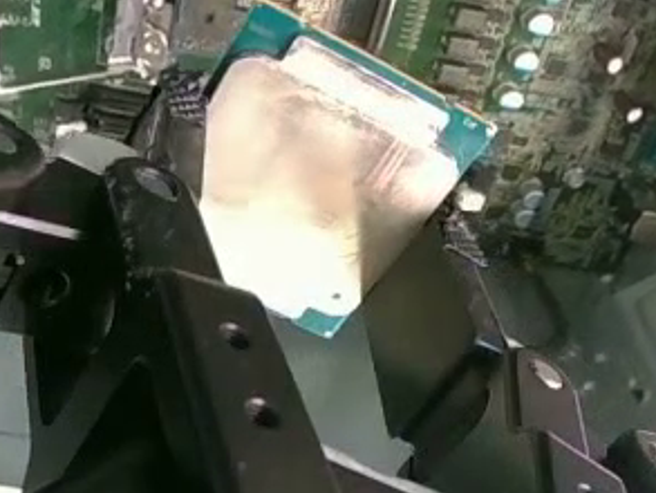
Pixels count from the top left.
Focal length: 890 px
Question: 0.25 m — is pixel (621, 95) closer than that to the camera? Write 1 for yes and 0 for no.
Answer: 0

Question: Estimate how far from the lens pixel (643, 258) is. (in metres) Roughly is fine.
Answer: The camera sees pixel (643, 258) at a depth of 0.35 m.

Question: pixel (130, 301) or pixel (520, 169) nearer to camera
Answer: For pixel (130, 301) versus pixel (520, 169), closer to the camera is pixel (130, 301).

